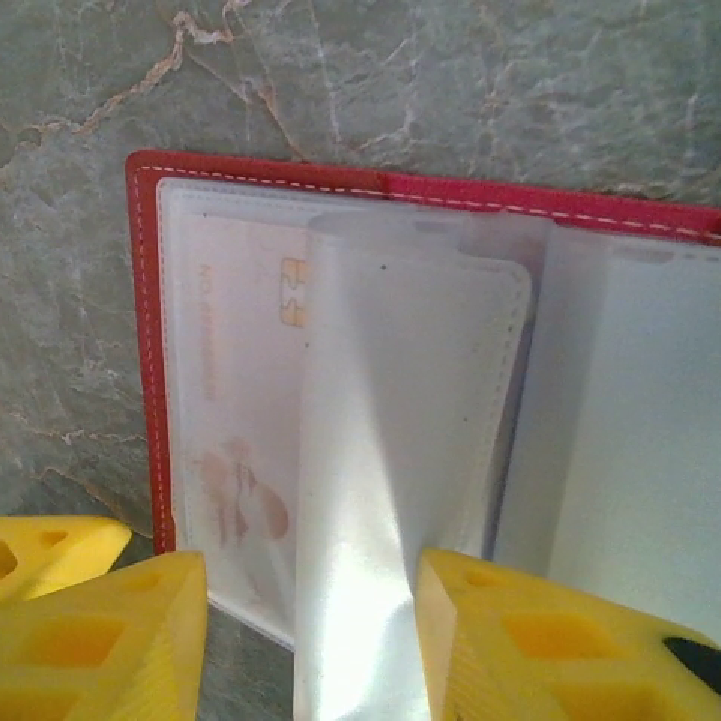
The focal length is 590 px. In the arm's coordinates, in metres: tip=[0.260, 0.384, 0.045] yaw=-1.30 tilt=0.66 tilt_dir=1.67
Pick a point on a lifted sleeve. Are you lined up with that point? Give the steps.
Lifted sleeve: pixel (362, 496)
Going straight down, the gripper lands at: (342, 547)
Offset right in the picture ≈ 0.002 m
Offset up in the picture ≈ 0.011 m
Picture right, in the arm's axes = (cos(yaw), sin(yaw)) = (cos(-1.30), sin(-1.30)) = (0.267, -0.964)
Picture up, in the arm's axes = (-sin(yaw), cos(yaw)) = (0.964, 0.267)
Move = offset right × picture right + offset up × picture up = 0.002 × (0.267, -0.964) + 0.011 × (0.964, 0.267) = (0.011, 0.001) m
Target = tip + move = (0.260, 0.384) + (0.011, 0.001) = (0.271, 0.385) m
Distance to move = √(0.011² + 0.001²) = 0.011 m
Lined up (within 0.02 m)? 0.011 < 0.02, so yes
